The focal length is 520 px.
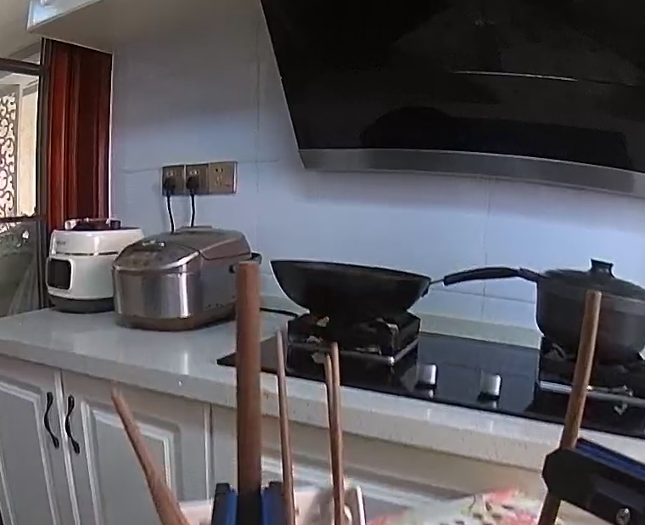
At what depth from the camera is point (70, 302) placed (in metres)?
1.265

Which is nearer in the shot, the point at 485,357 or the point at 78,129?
the point at 485,357

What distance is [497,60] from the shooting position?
3.079ft

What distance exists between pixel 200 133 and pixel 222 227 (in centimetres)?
28.6

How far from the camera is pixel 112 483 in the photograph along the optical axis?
92.7 cm

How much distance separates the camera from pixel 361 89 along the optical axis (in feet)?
3.544

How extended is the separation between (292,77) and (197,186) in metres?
0.498

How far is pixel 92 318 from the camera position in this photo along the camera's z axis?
1228 mm

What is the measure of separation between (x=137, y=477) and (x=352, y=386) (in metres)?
0.470

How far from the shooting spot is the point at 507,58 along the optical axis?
929 millimetres

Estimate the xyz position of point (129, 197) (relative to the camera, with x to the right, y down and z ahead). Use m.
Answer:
(-0.598, -0.221, 1.576)

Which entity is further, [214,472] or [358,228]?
[358,228]

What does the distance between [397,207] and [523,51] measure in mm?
498

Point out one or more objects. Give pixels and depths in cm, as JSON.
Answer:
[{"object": "wok", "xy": [350, 287], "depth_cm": 89.1}, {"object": "lidded pot", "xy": [629, 322], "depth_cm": 74.0}]

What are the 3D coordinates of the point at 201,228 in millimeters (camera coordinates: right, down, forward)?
(-292, -86, 1263)

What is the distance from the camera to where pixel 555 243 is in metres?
1.121

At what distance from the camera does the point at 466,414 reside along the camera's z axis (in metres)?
0.678

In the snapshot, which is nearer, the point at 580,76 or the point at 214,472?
the point at 214,472
